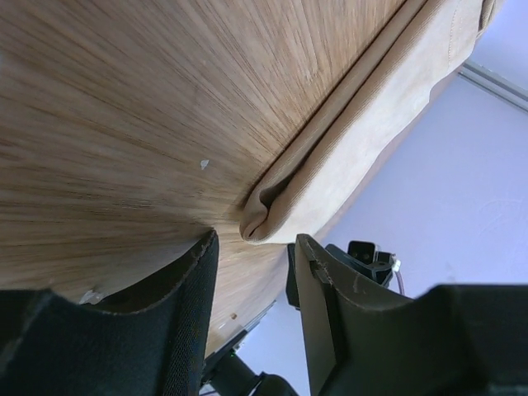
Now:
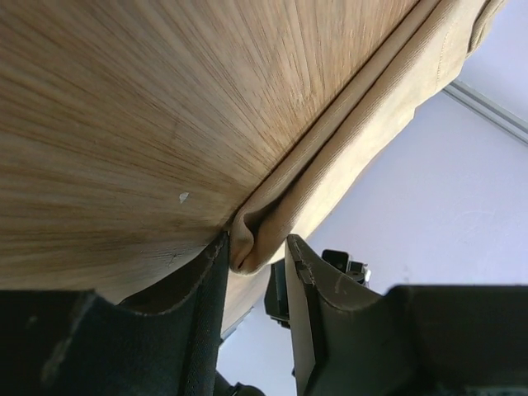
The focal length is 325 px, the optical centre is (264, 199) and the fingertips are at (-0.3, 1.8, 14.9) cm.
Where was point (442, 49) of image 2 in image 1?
[452, 28]
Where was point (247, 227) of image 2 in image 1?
[262, 202]
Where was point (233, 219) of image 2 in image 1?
[250, 195]
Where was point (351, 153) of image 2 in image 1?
[363, 133]
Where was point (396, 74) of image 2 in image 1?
[401, 51]
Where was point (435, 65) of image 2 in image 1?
[445, 44]
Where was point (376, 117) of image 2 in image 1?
[384, 94]
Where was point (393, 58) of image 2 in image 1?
[399, 37]
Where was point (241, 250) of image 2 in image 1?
[253, 221]
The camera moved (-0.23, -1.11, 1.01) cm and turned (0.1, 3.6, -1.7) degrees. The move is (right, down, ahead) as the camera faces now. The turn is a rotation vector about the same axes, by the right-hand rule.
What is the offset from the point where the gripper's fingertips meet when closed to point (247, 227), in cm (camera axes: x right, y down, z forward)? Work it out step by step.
Match in image 1: (262, 202)
Lens distortion: small
Corrected for the turn = (262, 202) rotated by (-0.1, -3.6, 1.7) degrees = (241, 202)
Shift in y = 202 - 227 = -25 px
Pixels from centre = 202 - 199 = 3 px
Depth = (focal length × move down - pixels from centre × move ahead) / shift = (325 × (-1.11) - 3 × 1.01) / (-25) = (-360.75 - 3.03) / (-25) = -363.78 / (-25) = 14.6 cm
Right of the camera = (x - centre x) × depth / focal length = (247 - 264) × 14.6 / 325 = -0.8 cm
Down from the camera = (y - centre y) × depth / focal length = (227 - 199) × 14.6 / 325 = 1.3 cm
Offset = (right, down, depth) - fingertips = (-0.8, 1.3, 14.6) - (-0.3, 1.8, 14.9) = (-0.5, -0.5, -0.3) cm
If I closed now, would that point be between the fingertips? yes
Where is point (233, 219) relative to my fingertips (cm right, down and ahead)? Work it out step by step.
Match in image 1: (250, 195)
Lens distortion: small
Corrected for the turn = (250, 195) rotated by (-0.1, -3.6, 1.7) degrees = (230, 195)
Shift in y = 195 - 219 = -24 px
Pixels from centre = 195 - 199 = -4 px
Depth = (focal length × move down - pixels from centre × move ahead) / shift = (325 × (-1.11) - (-4) × 1.01) / (-24) = (-360.75 - (-4.04)) / (-24) = -356.71 / (-24) = 14.9 cm
Right of the camera = (x - centre x) × depth / focal length = (233 - 264) × 14.9 / 325 = -1.4 cm
Down from the camera = (y - centre y) × depth / focal length = (219 - 199) × 14.9 / 325 = 0.9 cm
Offset = (right, down, depth) - fingertips = (-1.4, 0.9, 14.9) - (-0.3, 1.8, 14.9) = (-1.1, -0.9, 0.0) cm
If I closed now, would that point be between the fingertips? maybe
